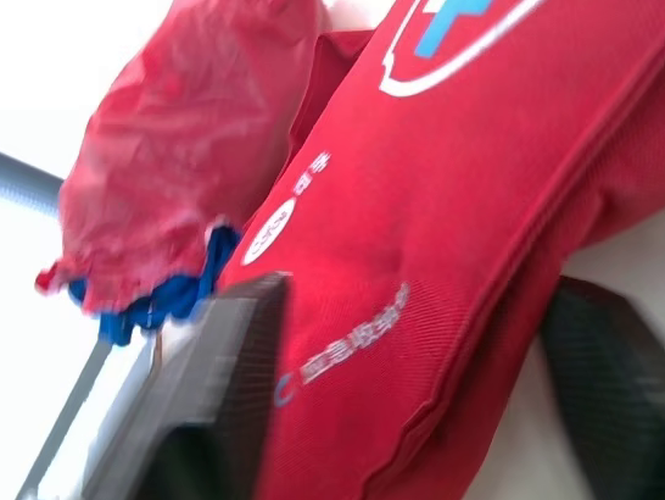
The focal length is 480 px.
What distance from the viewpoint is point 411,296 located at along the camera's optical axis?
0.325ft

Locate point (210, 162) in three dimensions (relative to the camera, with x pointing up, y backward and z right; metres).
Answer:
(0.058, -0.325, -0.082)

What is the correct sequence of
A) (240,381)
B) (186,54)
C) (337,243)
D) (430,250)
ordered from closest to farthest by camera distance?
(240,381) < (430,250) < (337,243) < (186,54)

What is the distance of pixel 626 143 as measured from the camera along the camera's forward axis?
0.241ft

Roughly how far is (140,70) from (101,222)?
0.11 m

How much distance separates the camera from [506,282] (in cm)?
7.7

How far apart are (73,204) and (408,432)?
1.139ft

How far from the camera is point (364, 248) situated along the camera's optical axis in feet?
0.40

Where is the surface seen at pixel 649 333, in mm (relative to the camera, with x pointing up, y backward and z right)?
(-12, -67, 47)

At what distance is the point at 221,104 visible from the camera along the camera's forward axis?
31.1 cm

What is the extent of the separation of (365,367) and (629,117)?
0.07m

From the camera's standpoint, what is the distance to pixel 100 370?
2.595 ft

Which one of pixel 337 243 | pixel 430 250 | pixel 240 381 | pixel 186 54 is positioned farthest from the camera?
pixel 186 54

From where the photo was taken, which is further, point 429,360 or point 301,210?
point 301,210

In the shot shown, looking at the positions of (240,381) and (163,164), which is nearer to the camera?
(240,381)

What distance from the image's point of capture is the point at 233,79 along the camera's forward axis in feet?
0.99

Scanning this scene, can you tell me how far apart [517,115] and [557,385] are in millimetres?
50

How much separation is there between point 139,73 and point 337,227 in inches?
10.06

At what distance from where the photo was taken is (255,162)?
32.8 centimetres

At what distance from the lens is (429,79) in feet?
0.43

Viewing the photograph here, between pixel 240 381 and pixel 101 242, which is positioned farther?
pixel 101 242

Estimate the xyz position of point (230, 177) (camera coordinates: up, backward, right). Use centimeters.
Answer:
(4.9, -32.8, -6.9)
